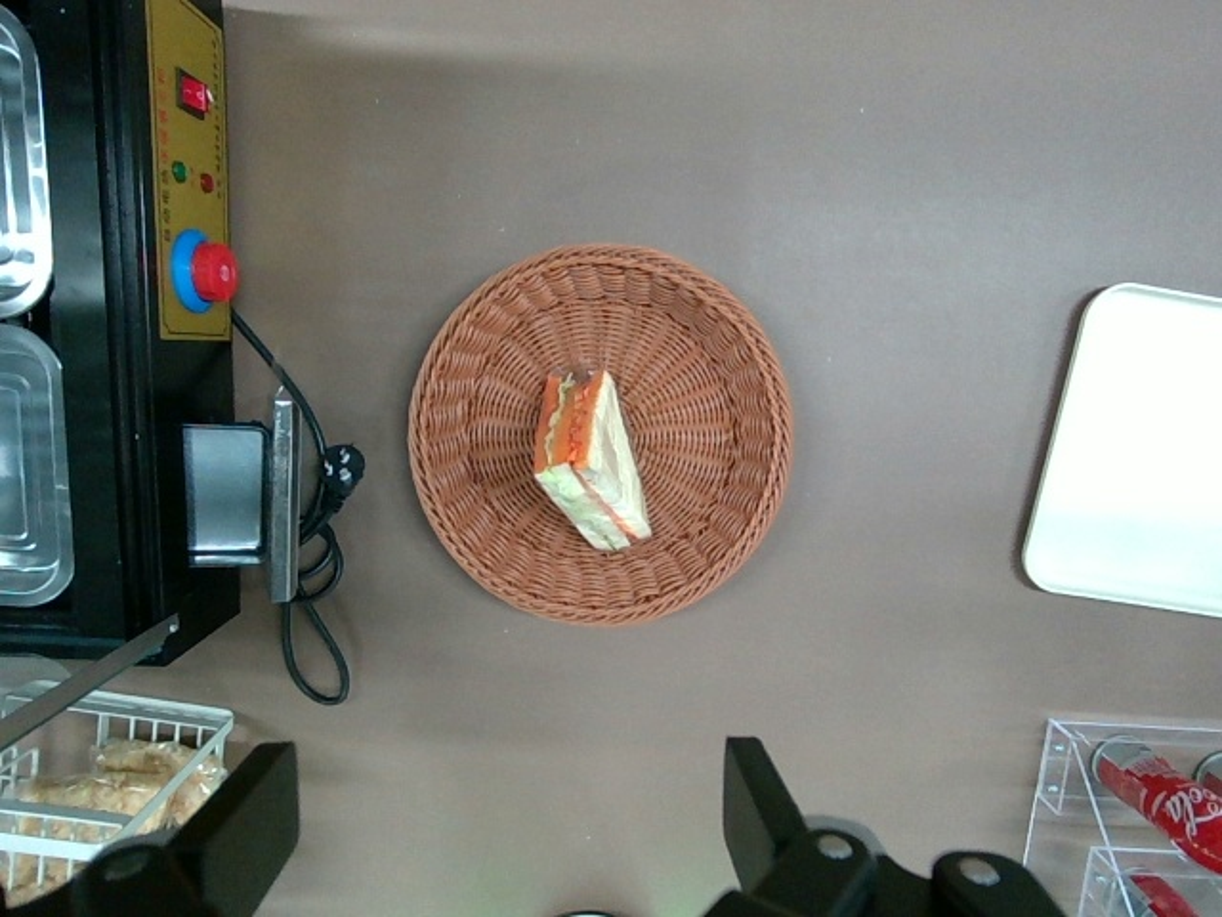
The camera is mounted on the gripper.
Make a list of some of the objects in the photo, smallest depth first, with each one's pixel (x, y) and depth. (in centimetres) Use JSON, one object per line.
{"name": "clear plastic container", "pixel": [37, 560], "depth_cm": 47.0}
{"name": "wrapped sandwich", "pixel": [585, 463], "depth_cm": 48.3}
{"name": "white wire basket", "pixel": [44, 841], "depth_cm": 49.0}
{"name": "red soda can", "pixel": [1190, 814], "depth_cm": 55.7}
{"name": "packaged bread", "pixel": [109, 793], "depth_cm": 56.0}
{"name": "packaged bread", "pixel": [163, 759], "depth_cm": 59.4}
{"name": "brown wicker basket", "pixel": [705, 392], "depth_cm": 59.9}
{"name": "white rectangular tray", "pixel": [1129, 499], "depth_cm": 63.1}

